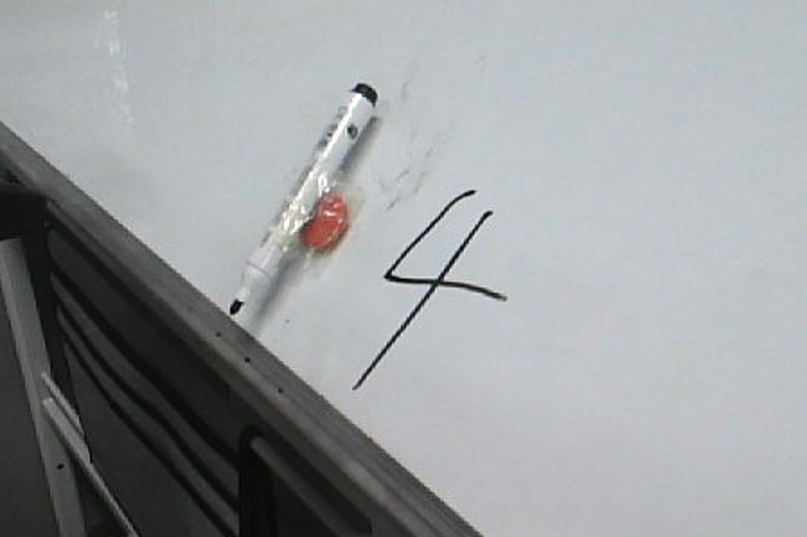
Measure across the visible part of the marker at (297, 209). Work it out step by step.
Real size ≈ 12.7 cm
Edges: (235, 313), (370, 89)
Apparent size = √((370 - 235)² + (313 - 89)²) = 262 px
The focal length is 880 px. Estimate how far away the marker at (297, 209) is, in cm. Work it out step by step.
Distance from the camera = focal length · real size / apparent size = 880 · 12.7 / 262 = 42.7 cm
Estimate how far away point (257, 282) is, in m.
0.422
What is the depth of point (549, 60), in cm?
38.4
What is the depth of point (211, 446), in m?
0.577
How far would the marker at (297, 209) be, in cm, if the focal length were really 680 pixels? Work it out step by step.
Distance from the camera = focal length · real size / apparent size = 680 · 12.7 / 262 = 33.0 cm
